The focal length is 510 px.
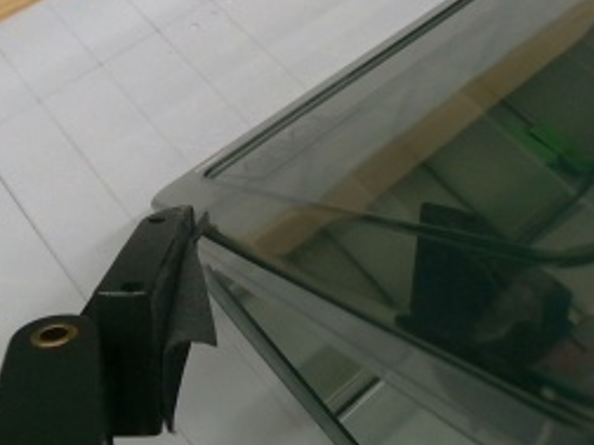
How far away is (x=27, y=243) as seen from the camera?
0.180 m

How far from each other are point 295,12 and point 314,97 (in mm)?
50

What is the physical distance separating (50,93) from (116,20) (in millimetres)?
47

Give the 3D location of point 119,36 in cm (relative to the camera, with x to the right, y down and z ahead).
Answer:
(-8.0, -8.3, 22.3)

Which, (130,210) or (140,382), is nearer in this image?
(140,382)

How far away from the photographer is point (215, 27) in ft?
0.751

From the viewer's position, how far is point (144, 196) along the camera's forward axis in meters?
0.191

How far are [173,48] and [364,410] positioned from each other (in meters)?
0.167

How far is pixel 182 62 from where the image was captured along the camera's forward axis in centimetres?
21.9

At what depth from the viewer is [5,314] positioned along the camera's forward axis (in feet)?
0.555

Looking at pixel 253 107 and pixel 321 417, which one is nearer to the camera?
pixel 321 417

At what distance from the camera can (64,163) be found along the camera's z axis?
7.69 inches

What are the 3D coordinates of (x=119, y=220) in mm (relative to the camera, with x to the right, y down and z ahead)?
(-67, -1, 187)

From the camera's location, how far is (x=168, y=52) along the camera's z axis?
22.1 cm

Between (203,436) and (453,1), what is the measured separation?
213 mm

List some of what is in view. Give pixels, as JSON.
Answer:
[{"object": "lid", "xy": [465, 118]}]

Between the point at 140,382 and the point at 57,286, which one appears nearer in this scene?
the point at 140,382

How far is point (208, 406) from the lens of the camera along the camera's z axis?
0.533 feet
